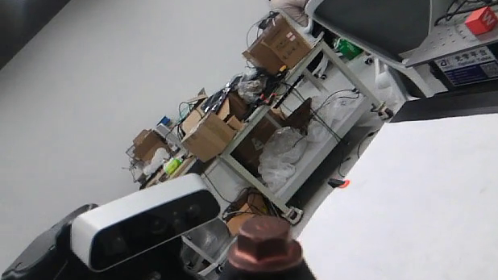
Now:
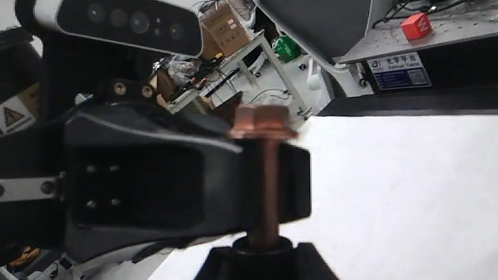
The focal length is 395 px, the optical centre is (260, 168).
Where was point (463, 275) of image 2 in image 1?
out of view
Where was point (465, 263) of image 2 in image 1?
out of view
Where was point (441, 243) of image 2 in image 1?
out of view
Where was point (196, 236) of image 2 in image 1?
moved
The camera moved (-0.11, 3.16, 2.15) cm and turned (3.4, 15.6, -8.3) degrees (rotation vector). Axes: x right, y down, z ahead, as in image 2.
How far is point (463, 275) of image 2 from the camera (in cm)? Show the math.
Same point in image 1: out of view, so can't triangulate
Depth ≈ 35.2 cm
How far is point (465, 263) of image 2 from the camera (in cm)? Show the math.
Same point in image 1: out of view, so can't triangulate
Depth ≈ 36.1 cm
